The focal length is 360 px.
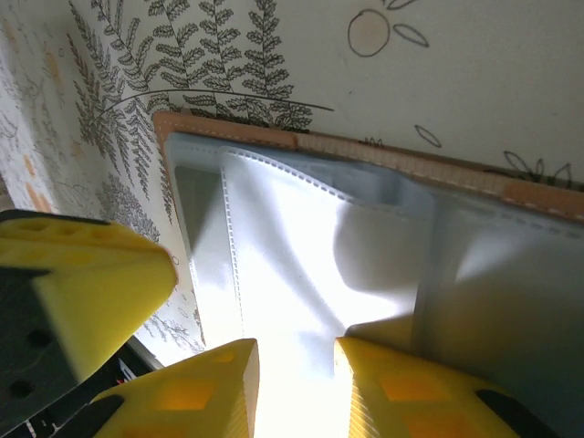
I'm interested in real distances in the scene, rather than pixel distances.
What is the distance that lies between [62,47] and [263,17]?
5.18 inches

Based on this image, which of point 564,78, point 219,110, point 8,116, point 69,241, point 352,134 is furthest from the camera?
point 8,116

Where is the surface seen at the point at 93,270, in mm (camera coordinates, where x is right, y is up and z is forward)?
(-60, -16, 106)

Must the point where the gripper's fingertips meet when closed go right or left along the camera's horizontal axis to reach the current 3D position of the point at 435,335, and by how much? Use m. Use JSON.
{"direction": "right", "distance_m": 0.028}

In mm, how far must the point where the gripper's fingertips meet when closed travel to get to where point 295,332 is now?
12

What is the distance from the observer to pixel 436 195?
0.063 metres

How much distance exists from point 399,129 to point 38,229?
0.134 m

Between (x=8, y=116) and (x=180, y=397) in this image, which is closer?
(x=180, y=397)

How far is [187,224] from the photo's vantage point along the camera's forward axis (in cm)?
12.2

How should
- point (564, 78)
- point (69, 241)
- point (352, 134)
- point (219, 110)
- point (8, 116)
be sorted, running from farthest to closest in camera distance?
point (8, 116) > point (69, 241) > point (219, 110) > point (352, 134) > point (564, 78)

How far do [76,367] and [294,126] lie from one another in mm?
95

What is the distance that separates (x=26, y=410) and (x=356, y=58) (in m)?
0.132

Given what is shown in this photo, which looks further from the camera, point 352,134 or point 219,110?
point 219,110

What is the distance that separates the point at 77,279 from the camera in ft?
0.334

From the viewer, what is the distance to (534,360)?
0.201 feet

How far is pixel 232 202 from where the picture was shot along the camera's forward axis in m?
0.100

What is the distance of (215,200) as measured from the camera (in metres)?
0.105

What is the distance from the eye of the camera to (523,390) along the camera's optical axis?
0.212 feet

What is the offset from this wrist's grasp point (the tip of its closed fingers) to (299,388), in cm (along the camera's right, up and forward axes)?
(0.0, -2.0, 2.4)

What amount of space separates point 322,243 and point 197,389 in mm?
40

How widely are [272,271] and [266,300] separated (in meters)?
0.013

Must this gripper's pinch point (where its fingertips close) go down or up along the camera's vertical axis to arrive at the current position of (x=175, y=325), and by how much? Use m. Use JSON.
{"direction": "down", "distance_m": 0.024}

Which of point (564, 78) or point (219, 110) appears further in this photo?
point (219, 110)

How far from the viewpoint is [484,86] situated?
2.16 inches

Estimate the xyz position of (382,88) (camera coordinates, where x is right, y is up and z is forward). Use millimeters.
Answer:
(16, 24, 66)

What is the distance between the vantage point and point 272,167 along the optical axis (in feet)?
0.273

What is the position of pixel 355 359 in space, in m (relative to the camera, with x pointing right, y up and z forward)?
(0.013, -0.030, 0.076)
